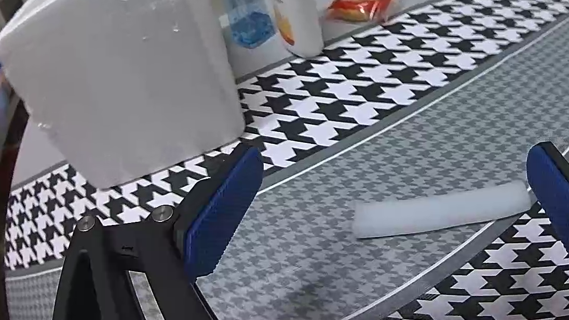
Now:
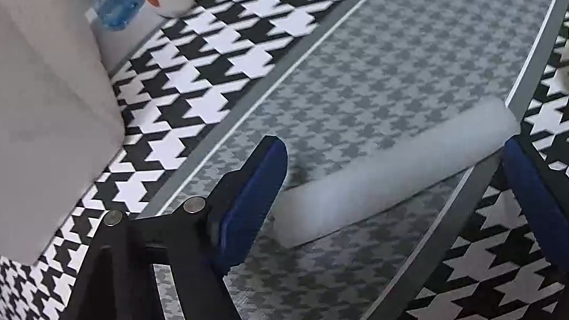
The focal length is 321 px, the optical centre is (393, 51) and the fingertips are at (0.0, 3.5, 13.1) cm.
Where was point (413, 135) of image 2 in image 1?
[460, 191]
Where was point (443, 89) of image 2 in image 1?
[489, 168]
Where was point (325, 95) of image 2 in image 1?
[409, 151]
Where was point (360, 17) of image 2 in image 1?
[447, 103]
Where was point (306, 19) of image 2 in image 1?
[408, 94]
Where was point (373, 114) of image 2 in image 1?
[438, 172]
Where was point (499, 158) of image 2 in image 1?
[512, 221]
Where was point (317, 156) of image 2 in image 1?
[394, 188]
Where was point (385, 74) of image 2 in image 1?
[454, 148]
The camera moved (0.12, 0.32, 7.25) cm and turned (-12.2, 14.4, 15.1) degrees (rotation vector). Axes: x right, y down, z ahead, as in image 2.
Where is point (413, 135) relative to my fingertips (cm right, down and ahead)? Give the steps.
Match in image 1: (460, 191)
Lens distortion: too large to triangulate
Depth ~ 13.8 cm
Right of the camera = (x - centre x) * depth / focal length = (413 - 393) * 13.8 / 321 = 0.9 cm
Down from the camera = (y - centre y) * depth / focal length = (135 - 51) * 13.8 / 321 = 3.6 cm
From the fingertips = (right, down, depth) - fingertips = (0.9, 3.6, 13.8) - (0.0, 3.5, 13.1) = (0.9, 0.1, 0.7) cm
If I closed now, would that point be between the fingertips? maybe
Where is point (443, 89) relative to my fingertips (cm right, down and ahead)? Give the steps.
Match in image 1: (489, 168)
Lens distortion: too large to triangulate
Depth ~ 15.3 cm
Right of the camera = (x - centre x) * depth / focal length = (443 - 393) * 15.3 / 321 = 2.4 cm
Down from the camera = (y - centre y) * depth / focal length = (89 - 51) * 15.3 / 321 = 1.8 cm
From the fingertips = (right, down, depth) - fingertips = (2.4, 1.8, 15.3) - (0.0, 3.5, 13.1) = (2.4, -1.7, 2.2) cm
If I closed now, would that point be between the fingertips? no
